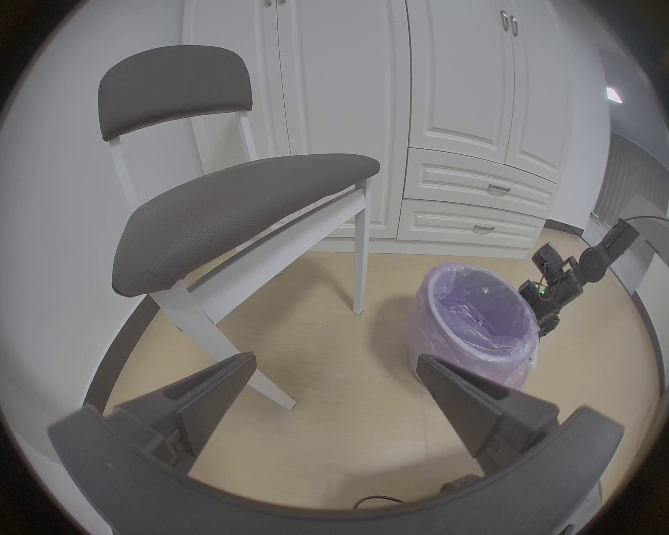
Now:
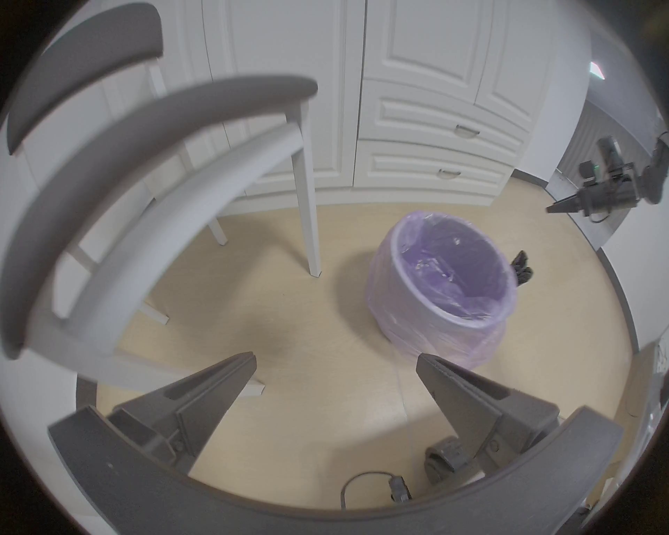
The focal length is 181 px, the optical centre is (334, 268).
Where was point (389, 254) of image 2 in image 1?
[425, 299]
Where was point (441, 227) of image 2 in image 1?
[472, 277]
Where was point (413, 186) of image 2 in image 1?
[451, 241]
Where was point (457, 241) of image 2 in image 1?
[485, 290]
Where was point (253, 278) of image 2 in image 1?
[301, 307]
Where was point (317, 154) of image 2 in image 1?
[368, 209]
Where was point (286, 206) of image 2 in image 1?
[336, 250]
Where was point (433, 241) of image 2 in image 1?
[465, 289]
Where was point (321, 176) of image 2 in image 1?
[370, 227]
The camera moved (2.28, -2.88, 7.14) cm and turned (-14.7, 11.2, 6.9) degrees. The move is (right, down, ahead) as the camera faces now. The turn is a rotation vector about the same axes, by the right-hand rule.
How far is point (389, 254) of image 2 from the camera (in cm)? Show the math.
In image 1: (425, 299)
Lens distortion: too large to triangulate
Depth ≈ 26.3 cm
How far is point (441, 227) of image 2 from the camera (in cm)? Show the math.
In image 1: (472, 277)
Lens distortion: too large to triangulate
Depth ≈ 32.1 cm
